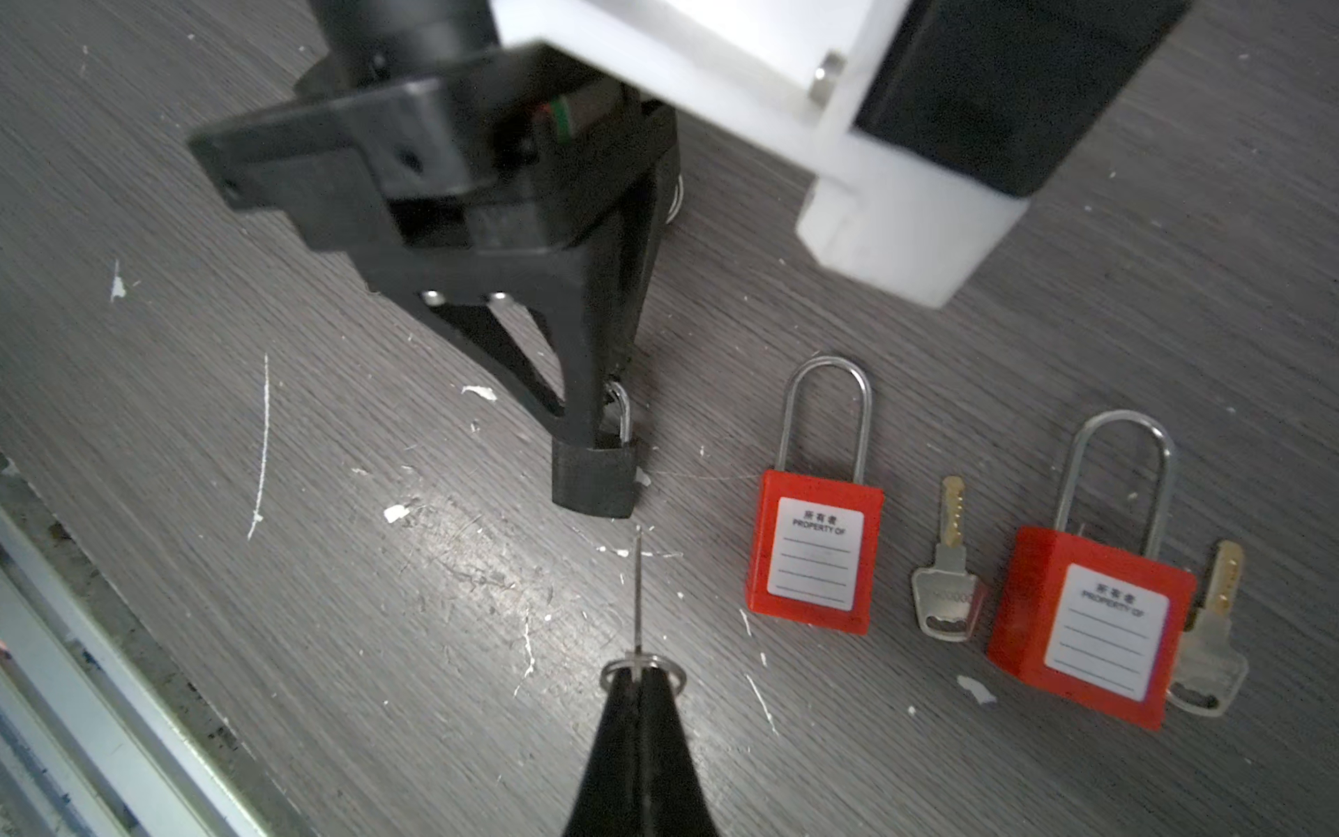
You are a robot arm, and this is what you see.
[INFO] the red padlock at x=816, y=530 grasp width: 4.0 cm
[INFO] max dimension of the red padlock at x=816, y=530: 9.0 cm
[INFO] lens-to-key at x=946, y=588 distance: 16.5 cm
